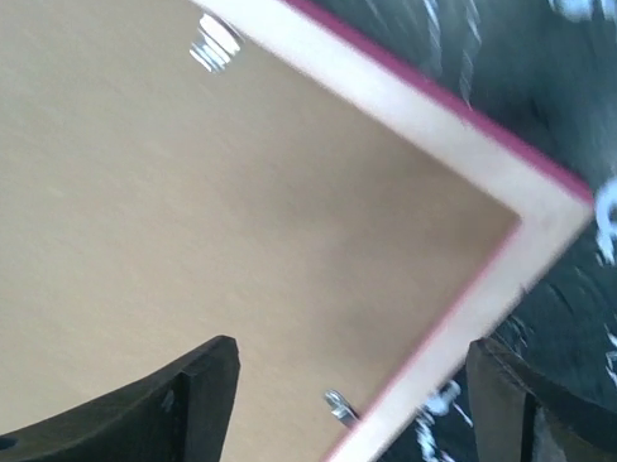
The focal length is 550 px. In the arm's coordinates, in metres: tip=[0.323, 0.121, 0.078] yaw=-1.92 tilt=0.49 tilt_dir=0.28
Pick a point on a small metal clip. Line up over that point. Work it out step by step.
Small metal clip: at (344, 414)
Where the gripper would land: (398, 267)
Error right in the picture: about -0.022 m
Error up in the picture: about -0.073 m
Picture right, in the arm's axes = (cos(yaw), sin(yaw)) = (cos(-1.92), sin(-1.92)) = (-0.342, -0.940)
Picture up, in the arm's axes = (-sin(yaw), cos(yaw)) = (0.940, -0.342)
Move = error right * picture right + error up * picture up = -0.022 * (-0.342, -0.940) + (-0.073) * (0.940, -0.342) = (-0.061, 0.046) m
New position = tip + move = (0.323, 0.121) + (-0.061, 0.046) = (0.262, 0.167) m
Distance to move = sqrt((-0.061)^2 + 0.046^2) = 0.076 m
Lined up before the move (within 0.02 m)? 0.076 >= 0.02, so no
